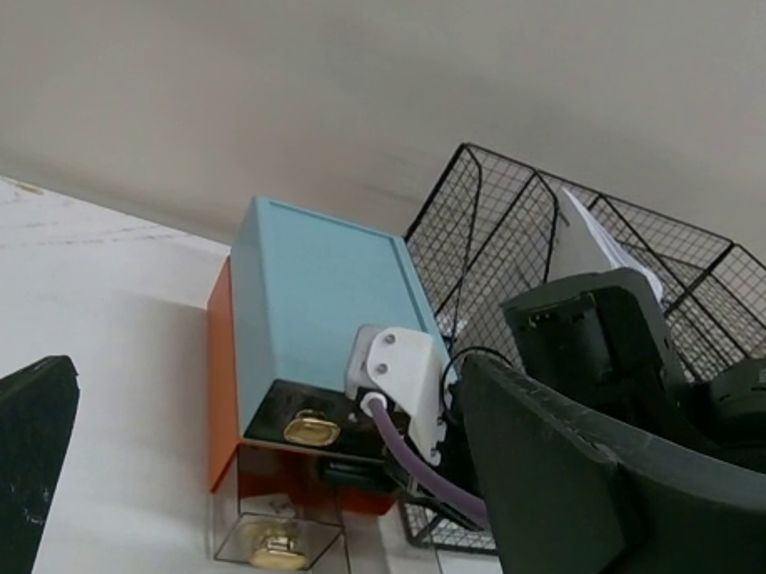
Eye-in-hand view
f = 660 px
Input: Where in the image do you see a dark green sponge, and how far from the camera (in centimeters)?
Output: I can't tell, because I don't see any dark green sponge.
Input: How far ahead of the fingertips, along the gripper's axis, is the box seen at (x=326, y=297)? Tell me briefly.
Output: The box seen at (x=326, y=297): 25.5 cm.
